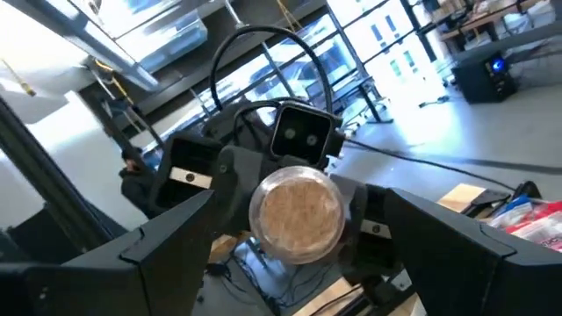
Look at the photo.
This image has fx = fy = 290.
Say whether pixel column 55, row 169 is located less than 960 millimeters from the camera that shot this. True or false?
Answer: True.
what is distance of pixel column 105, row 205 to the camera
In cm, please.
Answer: 364.8 centimeters.
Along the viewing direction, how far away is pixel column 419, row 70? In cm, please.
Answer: 463.3 centimeters.
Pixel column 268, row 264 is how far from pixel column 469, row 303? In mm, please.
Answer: 2783 millimeters.
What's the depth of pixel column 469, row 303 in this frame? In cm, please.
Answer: 6.7 centimeters.
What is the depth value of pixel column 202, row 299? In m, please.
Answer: 2.849 meters.
